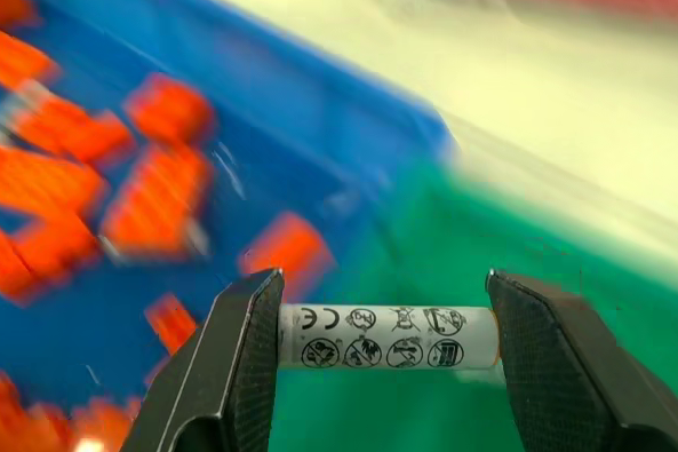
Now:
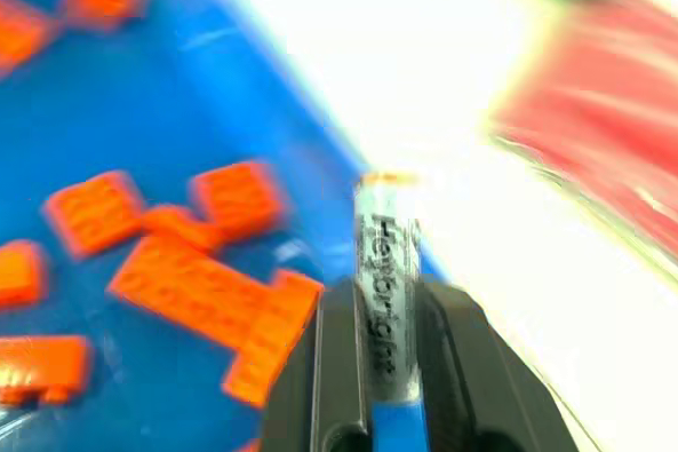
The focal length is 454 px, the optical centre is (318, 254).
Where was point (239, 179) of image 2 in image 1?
[171, 91]
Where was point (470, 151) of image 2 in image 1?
[367, 1]
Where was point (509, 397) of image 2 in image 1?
on the gripper
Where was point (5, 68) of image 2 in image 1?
out of view
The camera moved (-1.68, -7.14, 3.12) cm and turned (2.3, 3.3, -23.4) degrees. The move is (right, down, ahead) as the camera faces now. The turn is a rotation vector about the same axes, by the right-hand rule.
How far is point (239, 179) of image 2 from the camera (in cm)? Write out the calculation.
Match in image 1: (171, 91)
Lens distortion: small
With the camera's turn undone = (171, 91) rotated by (-2.3, -3.3, 23.4) degrees = (219, 59)
Disparity in y = 59 - 179 = -120 px
Pixels from centre = 59 - 254 = -195 px
Depth = (focal length × move down - pixels from centre × move ahead) / disparity = (454 × (-7.14) - (-195) × 3.12) / (-120) = (-3241.56 - (-608.4)) / (-120) = -2633.16 / (-120) = 21.9 cm
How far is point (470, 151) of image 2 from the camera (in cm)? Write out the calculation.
Match in image 1: (367, 1)
Lens distortion: small
With the camera's turn undone = (367, 1) rotated by (-2.3, -3.3, 23.4) degrees = (430, 60)
Disparity in y = 60 - 151 = -91 px
Pixels from centre = 60 - 254 = -194 px
Depth = (focal length × move down - pixels from centre × move ahead) / disparity = (454 × (-7.14) - (-194) × 3.12) / (-91) = (-3241.56 - (-605.28)) / (-91) = -2636.28 / (-91) = 29.0 cm
